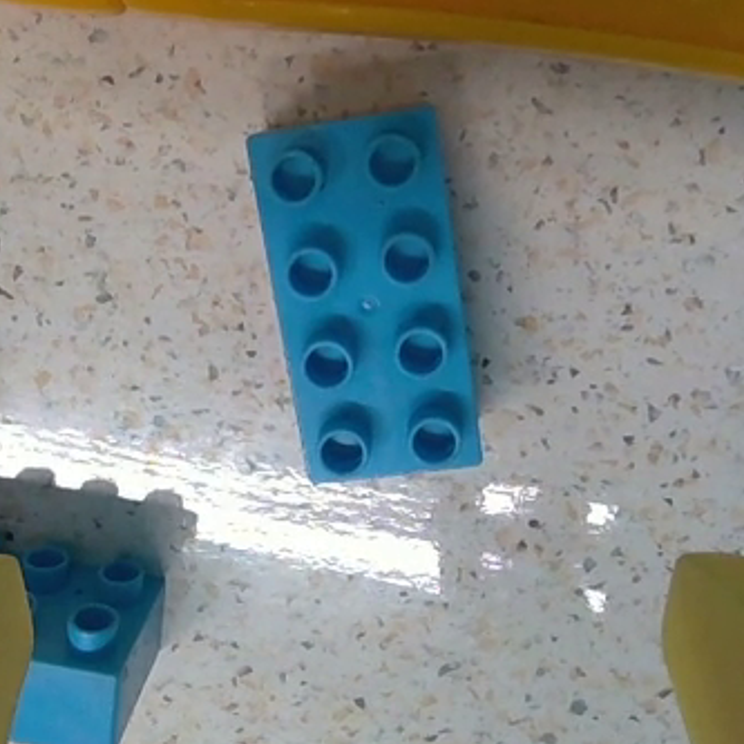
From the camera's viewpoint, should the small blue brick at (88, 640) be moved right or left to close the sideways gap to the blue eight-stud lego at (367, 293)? right
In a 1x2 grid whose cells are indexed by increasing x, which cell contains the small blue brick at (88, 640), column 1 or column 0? column 0
